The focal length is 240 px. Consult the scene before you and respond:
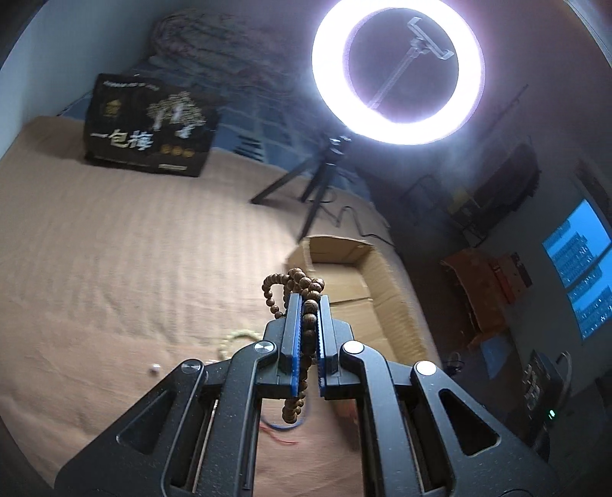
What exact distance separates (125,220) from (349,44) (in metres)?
0.378

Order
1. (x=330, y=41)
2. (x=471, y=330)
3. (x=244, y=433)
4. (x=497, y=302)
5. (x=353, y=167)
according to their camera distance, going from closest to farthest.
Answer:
(x=244, y=433)
(x=330, y=41)
(x=353, y=167)
(x=497, y=302)
(x=471, y=330)

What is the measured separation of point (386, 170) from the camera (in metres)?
1.897

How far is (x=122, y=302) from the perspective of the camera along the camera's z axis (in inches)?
7.75

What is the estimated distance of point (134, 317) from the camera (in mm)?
196

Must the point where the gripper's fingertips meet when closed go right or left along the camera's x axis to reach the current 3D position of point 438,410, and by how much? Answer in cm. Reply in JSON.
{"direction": "right", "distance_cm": 3.8}

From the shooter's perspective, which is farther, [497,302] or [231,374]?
[497,302]

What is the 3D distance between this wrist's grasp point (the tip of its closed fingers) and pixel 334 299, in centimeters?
25.0

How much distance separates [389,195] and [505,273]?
47.81 inches

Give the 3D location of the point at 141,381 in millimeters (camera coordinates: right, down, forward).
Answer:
(-165, 141, 160)

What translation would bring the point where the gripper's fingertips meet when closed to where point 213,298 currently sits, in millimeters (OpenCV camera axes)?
(-116, 36, 140)

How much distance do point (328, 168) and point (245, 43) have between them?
31.13 inches

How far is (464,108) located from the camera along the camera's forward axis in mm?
270

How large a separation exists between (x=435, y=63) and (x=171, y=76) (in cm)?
90.9

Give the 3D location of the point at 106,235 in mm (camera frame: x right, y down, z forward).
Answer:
(-259, -7, 224)

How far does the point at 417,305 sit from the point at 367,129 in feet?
1.390

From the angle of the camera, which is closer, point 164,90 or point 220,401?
point 220,401

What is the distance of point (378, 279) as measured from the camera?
415 millimetres

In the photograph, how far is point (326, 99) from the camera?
0.280 m

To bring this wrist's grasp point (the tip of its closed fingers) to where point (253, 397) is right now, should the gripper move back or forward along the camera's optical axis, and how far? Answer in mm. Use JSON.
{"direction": "back", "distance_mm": 75}

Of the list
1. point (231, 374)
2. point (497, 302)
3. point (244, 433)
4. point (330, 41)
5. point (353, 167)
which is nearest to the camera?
point (244, 433)

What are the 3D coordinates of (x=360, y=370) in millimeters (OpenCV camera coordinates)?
(19, 45, 71)

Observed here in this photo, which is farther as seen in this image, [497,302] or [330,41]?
[497,302]

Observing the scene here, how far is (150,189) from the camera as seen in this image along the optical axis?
307 millimetres

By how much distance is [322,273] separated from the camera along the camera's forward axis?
0.392 m

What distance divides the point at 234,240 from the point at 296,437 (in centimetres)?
28.7

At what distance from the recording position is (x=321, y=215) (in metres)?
0.516
